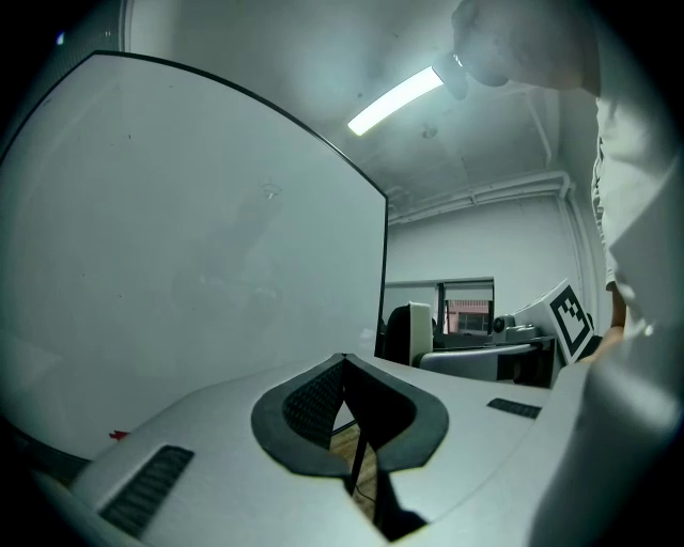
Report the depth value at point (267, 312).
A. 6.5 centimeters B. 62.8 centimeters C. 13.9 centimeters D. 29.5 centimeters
D

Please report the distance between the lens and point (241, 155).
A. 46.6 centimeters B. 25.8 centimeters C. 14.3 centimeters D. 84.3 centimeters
B

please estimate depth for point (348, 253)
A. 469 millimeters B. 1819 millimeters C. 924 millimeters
A

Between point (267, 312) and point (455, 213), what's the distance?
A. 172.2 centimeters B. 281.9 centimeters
B

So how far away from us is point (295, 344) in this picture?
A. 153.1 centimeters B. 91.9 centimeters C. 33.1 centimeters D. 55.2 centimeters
C

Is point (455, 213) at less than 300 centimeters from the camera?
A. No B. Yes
B

